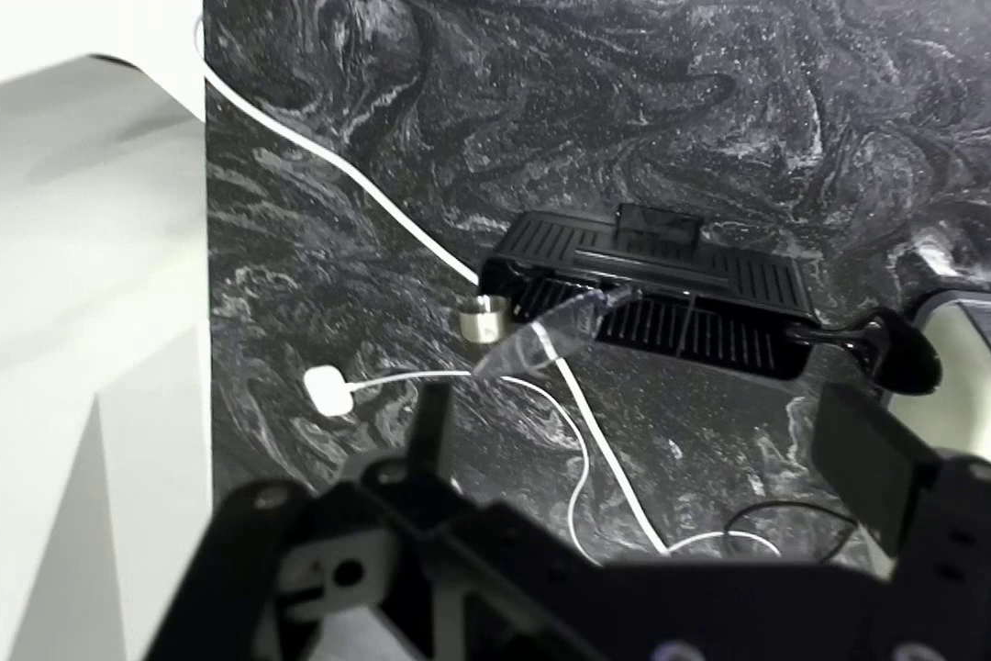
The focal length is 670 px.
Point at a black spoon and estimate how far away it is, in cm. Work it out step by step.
Pixel: (885, 342)
Edge pixels: (857, 365), (888, 309)
Span in the image = √((888 - 857)² + (365 - 309)²) = 64 px
Real span ≈ 4.3 cm
Depth = focal length · real span / span in the image = 670 · 4.3 / 64 = 45.0 cm
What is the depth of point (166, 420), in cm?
72.9
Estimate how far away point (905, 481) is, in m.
0.125
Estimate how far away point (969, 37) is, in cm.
48.6
